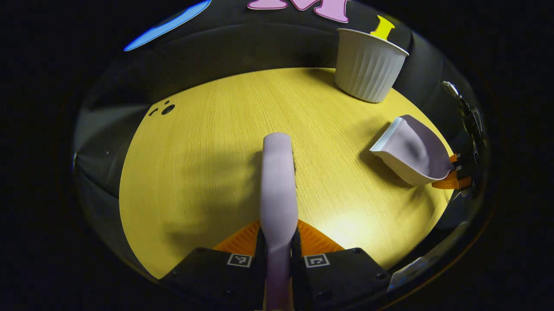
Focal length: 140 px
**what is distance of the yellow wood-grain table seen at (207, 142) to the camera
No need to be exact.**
235 mm.

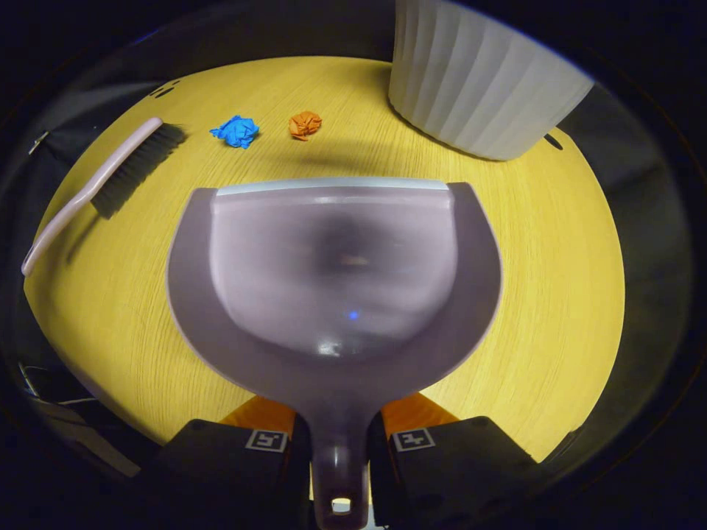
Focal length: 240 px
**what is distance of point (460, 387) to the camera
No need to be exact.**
136 mm.

